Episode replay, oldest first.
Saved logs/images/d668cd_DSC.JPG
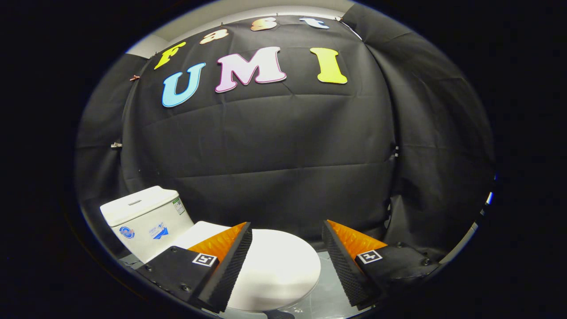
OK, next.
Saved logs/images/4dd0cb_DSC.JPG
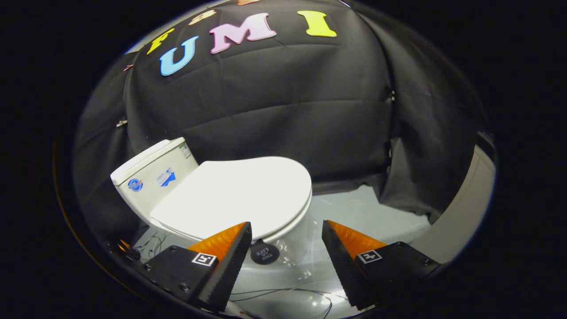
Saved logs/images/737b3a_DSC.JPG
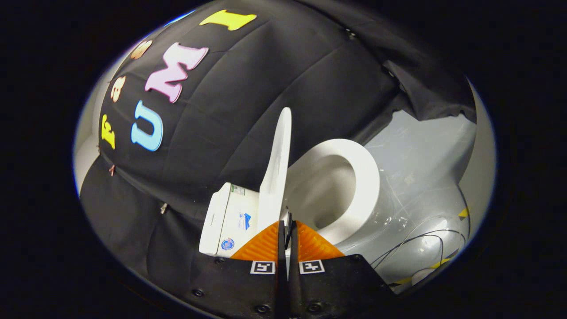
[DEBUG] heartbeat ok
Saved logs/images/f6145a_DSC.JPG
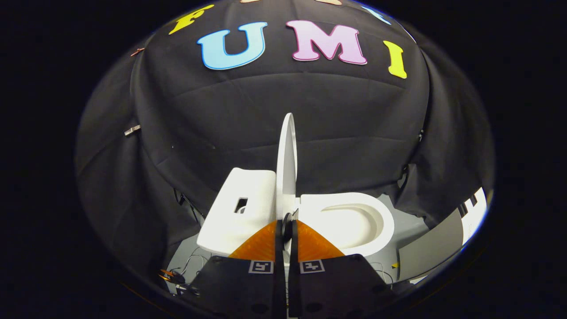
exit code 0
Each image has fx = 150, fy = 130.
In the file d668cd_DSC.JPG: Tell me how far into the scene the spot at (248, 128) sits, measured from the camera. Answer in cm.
62.2 cm
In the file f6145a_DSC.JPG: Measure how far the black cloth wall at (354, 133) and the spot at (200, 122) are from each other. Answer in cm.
81.0 cm
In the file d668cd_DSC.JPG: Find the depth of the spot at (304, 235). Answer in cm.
72.4 cm
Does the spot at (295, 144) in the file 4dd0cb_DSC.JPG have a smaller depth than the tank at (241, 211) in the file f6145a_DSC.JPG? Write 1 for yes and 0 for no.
0
